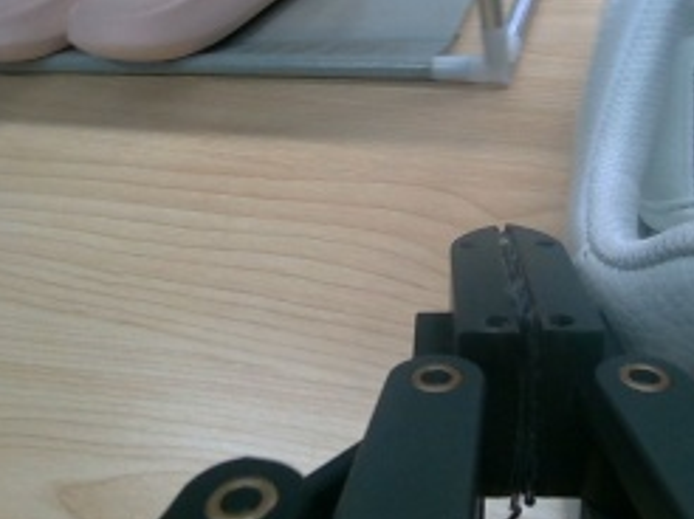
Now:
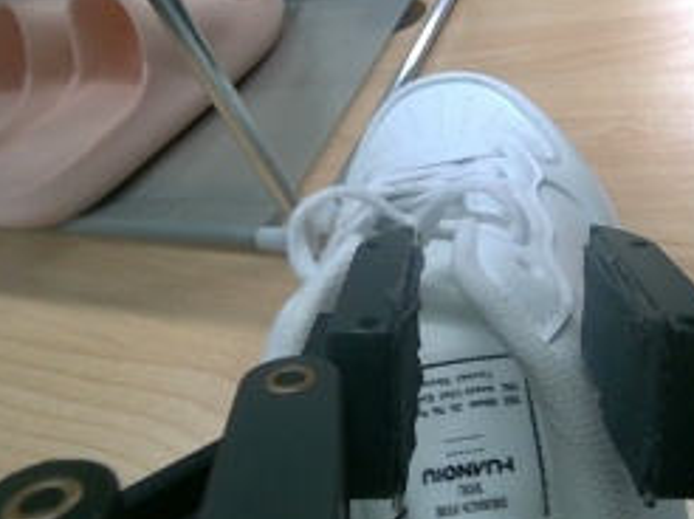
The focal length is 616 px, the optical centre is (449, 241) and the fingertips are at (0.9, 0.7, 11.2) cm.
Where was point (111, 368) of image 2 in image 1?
[281, 186]
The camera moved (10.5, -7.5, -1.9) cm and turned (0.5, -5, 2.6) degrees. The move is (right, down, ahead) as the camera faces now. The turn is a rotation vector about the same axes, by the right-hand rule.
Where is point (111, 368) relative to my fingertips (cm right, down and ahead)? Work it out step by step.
Match in image 1: (281, 186)
Lens distortion: small
Without the rotation = (281, 186) rotated by (-0.5, 5, -2.6) degrees = (335, 199)
Shift in x = 335 − 111 = 224 px
Pixels from centre = 335 − 449 = -114 px
Depth = (focal length × move right − pixels from centre × move ahead) ÷ shift = (616 × 10.5 − (-114) × (-1.9)) ÷ 224 = (6468 − 216.6) ÷ 224 = 6251.4 ÷ 224 = 27.9 cm
Right of the camera = (x − centre x) × depth ÷ focal length = (111 − 449) × 27.9 ÷ 616 = -15.3 cm
Down from the camera = (y − centre y) × depth ÷ focal length = (368 − 241) × 27.9 ÷ 616 = 5.8 cm
Offset = (right, down, depth) − fingertips = (-15.3, 5.8, 27.9) − (0.9, 0.7, 11.2) = (-16.2, 5.1, 16.7) cm
Is that point where the fingertips would close? no
